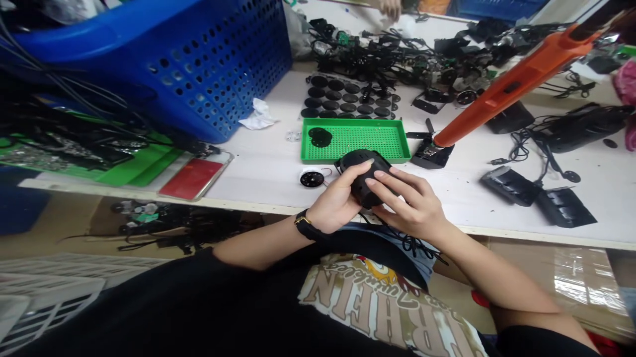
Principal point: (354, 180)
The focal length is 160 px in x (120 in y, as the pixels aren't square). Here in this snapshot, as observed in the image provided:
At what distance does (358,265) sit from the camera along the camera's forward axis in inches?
8.89

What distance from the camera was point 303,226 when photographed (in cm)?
20.4

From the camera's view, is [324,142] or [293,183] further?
[324,142]

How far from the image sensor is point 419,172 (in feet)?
1.286

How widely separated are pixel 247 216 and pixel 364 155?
0.790 meters

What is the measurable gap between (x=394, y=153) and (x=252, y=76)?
15.19 inches

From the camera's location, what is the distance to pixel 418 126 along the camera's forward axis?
45.2 centimetres

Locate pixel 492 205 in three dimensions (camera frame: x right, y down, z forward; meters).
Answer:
(0.320, 0.077, 0.372)

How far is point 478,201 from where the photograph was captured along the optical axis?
37.3 centimetres

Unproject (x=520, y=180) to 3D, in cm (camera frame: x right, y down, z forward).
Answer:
(38.5, 0.1, 37.1)

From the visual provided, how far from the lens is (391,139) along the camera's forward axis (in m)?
0.410

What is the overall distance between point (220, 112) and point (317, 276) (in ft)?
1.361

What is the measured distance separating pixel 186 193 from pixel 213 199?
0.356 feet

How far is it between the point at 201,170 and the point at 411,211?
0.480m

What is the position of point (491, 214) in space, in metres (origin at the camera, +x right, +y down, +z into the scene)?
(0.308, 0.104, 0.361)

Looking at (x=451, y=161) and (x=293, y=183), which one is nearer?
(x=293, y=183)

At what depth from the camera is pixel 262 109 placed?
1.237 ft

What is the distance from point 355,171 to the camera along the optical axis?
22.0 cm

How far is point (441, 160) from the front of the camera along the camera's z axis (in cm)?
36.3

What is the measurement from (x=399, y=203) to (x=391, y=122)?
33.7 centimetres
